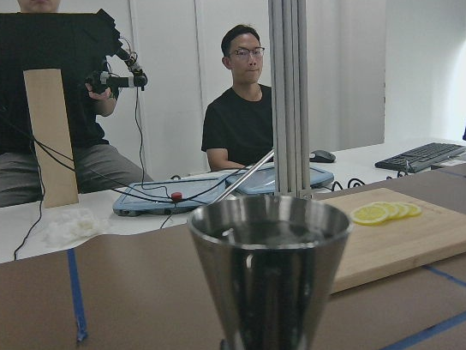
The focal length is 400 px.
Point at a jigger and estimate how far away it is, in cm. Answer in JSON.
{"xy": [270, 250], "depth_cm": 9.8}
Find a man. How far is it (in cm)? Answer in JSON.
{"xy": [237, 129], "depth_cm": 183.9}
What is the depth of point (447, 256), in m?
0.502
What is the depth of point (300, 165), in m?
0.733
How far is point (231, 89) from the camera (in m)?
1.903
